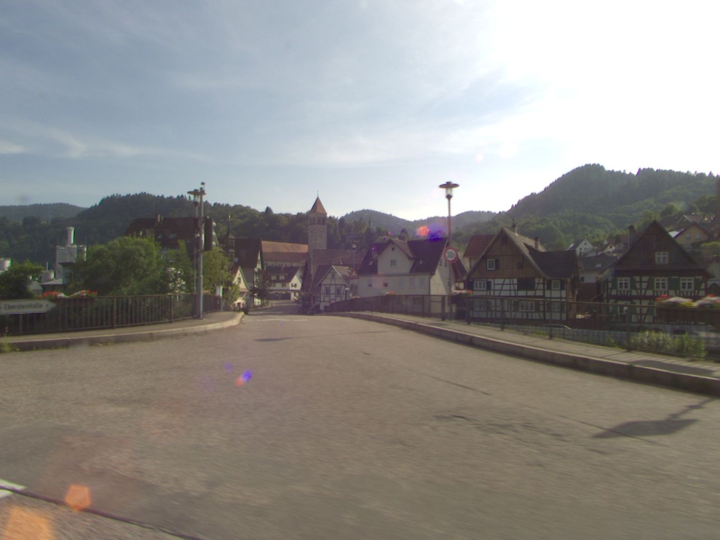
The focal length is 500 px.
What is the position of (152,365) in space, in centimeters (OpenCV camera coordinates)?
(-383, 169, 901)

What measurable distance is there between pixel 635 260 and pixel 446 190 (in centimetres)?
4645

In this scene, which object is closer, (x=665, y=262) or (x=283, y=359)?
(x=283, y=359)

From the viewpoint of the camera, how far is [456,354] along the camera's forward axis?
35.9ft

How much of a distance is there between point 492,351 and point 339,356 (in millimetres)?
3652

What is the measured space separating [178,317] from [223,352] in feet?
21.4

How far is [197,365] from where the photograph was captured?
29.1 ft

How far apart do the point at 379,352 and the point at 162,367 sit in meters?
4.55

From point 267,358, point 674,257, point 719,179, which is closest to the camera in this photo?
point 719,179

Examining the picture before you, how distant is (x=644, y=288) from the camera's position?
56.6 metres

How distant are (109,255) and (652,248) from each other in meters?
60.5

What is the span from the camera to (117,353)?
10734 millimetres

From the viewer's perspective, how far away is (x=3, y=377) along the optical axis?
7937 mm

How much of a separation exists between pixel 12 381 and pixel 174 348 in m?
4.13

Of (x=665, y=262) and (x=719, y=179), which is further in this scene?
(x=665, y=262)

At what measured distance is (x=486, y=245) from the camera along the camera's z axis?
221 ft

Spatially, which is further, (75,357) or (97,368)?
(75,357)

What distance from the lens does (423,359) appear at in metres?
10.1

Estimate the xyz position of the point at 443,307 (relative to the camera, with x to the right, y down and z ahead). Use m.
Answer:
(3.06, 1.33, 18.68)

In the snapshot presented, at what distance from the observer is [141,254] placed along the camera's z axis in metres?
57.1

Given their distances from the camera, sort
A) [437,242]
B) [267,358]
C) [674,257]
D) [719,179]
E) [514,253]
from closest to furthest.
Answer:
[719,179] → [267,358] → [674,257] → [514,253] → [437,242]

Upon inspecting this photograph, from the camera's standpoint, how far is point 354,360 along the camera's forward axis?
9.85 m

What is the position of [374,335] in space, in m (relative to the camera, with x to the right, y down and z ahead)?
(0.40, 1.88, 14.92)
